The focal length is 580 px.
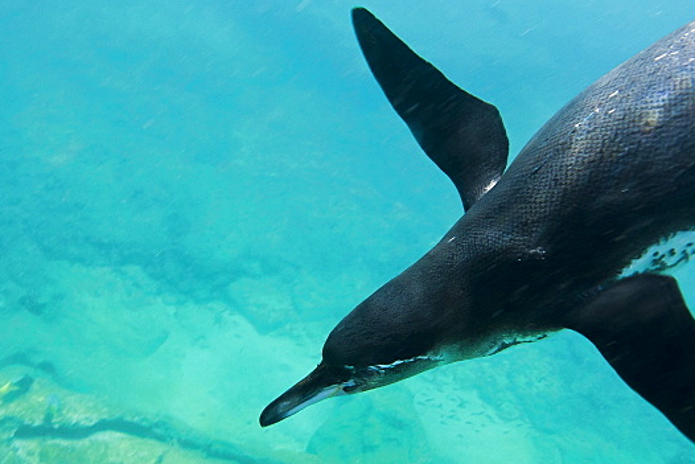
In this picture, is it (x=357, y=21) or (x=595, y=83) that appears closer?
(x=595, y=83)

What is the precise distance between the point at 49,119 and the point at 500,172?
1298 inches

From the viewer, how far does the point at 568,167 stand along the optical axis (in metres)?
1.64

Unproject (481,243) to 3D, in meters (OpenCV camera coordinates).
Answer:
(0.39, 0.04, 1.70)

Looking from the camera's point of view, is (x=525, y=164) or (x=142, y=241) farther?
(x=142, y=241)

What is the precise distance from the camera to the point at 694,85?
1631 millimetres

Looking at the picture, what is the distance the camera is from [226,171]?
30.1 m

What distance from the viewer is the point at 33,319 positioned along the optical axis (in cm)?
1894

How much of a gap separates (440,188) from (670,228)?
3528cm

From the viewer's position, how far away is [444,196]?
35.6m

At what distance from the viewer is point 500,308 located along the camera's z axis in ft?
5.68

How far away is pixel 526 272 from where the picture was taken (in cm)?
166

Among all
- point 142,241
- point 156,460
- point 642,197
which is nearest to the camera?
point 642,197

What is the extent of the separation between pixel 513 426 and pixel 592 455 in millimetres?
2738

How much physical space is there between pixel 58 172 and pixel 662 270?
27747 mm

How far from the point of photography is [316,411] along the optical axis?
17298 millimetres

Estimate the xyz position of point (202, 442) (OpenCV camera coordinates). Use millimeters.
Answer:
(-2978, 4324, 11555)

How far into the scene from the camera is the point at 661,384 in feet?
5.26

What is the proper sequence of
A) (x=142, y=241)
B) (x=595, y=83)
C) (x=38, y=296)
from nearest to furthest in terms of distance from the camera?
(x=595, y=83), (x=38, y=296), (x=142, y=241)

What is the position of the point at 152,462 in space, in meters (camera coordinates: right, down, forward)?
(-3.47, 4.09, 9.95)

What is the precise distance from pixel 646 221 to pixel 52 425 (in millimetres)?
11604

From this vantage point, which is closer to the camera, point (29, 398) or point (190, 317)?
point (29, 398)

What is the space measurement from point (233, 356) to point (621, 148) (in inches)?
769
